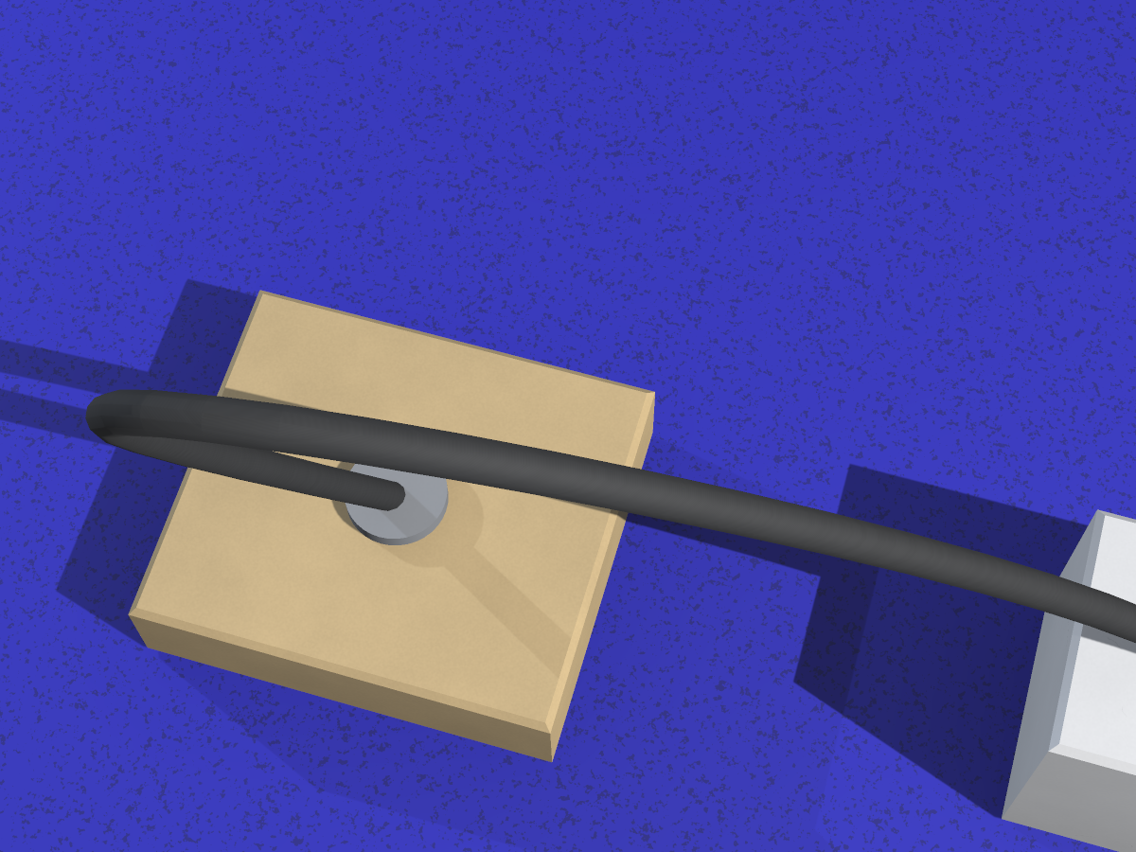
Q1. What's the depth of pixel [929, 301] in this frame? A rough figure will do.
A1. 26 inches

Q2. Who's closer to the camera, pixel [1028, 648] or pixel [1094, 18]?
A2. pixel [1028, 648]

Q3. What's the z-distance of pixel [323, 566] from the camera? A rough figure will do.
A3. 23 inches

